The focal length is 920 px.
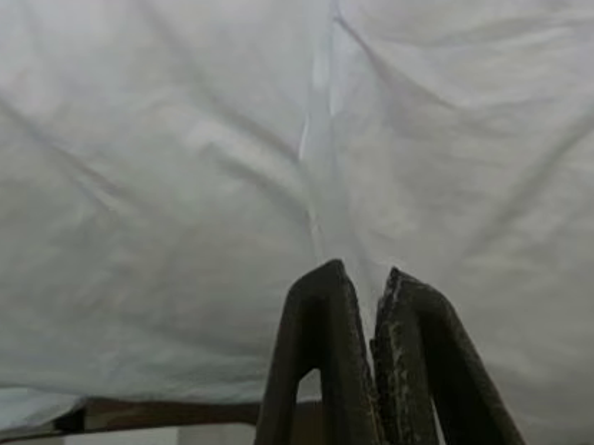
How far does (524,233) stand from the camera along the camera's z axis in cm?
45.5

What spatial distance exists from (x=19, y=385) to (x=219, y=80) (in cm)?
34.3

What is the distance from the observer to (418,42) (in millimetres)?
416

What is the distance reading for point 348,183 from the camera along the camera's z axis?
0.472 metres

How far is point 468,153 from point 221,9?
0.151m

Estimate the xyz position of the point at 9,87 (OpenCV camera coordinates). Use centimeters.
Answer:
(-16.0, -7.4, 53.0)

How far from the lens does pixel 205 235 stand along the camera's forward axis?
0.574 metres

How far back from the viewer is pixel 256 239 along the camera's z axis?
22.54 inches

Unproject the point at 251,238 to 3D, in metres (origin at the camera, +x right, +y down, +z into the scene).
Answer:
(-0.028, 0.011, 0.573)

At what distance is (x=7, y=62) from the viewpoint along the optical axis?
52.5 centimetres

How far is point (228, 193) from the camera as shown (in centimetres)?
54.9

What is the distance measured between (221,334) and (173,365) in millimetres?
69

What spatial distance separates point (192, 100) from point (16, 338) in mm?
266

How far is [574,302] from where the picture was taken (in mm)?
468

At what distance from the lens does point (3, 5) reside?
51.9cm

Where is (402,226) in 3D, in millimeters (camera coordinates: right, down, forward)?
(54, 3, 476)
